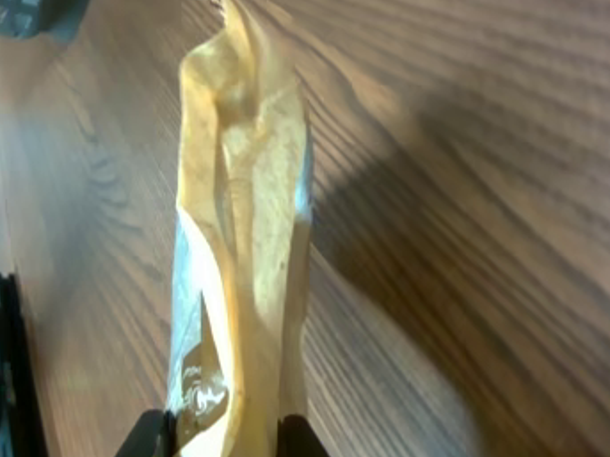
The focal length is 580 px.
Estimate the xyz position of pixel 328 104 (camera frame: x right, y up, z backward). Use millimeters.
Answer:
(9, 55, -259)

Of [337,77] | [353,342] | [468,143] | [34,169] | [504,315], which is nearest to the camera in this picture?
[504,315]

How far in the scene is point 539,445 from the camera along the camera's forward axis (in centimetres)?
16.8

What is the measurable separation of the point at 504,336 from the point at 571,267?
28mm

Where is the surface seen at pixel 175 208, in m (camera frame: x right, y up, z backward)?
(-0.078, 0.012, -0.340)

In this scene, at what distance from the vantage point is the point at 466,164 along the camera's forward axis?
201mm

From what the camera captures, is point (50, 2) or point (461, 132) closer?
point (461, 132)

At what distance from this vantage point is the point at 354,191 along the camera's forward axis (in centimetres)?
23.7

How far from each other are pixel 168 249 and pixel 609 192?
237 millimetres

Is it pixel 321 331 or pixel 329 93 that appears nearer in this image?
pixel 321 331

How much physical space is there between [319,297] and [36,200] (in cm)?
42.0

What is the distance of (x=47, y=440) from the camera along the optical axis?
426 millimetres

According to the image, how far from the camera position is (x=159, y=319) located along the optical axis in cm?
33.0

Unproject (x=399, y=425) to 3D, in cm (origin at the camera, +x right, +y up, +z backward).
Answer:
(3.1, -6.7, -20.1)

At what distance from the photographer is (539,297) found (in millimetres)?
175

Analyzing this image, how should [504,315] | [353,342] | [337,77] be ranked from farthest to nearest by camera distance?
1. [337,77]
2. [353,342]
3. [504,315]

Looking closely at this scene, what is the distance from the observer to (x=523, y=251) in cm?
18.2

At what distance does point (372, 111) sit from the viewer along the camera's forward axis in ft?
0.780

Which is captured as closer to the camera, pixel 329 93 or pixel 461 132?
pixel 461 132

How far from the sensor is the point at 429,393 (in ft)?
0.640

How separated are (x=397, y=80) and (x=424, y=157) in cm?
3.6

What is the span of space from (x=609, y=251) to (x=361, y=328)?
0.088 meters

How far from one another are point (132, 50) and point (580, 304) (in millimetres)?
373
